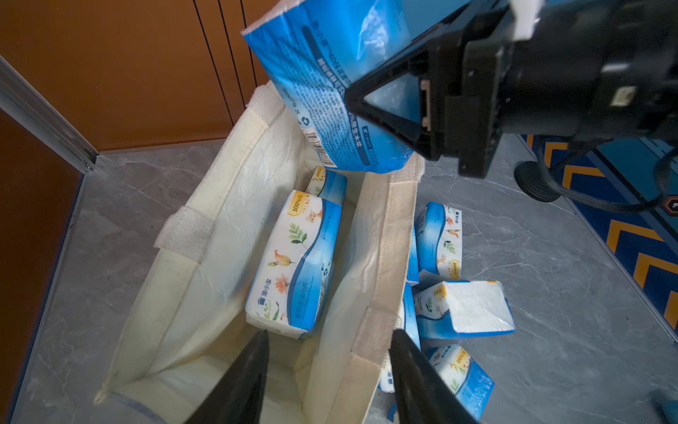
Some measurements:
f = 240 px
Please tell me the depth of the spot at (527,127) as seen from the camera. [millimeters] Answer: roughly 126 mm
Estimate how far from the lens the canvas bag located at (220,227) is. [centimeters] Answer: roughly 22.7 cm
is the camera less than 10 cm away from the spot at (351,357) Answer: nope
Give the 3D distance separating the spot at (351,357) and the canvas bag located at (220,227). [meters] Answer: roughly 0.160 m
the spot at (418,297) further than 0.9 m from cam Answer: nope
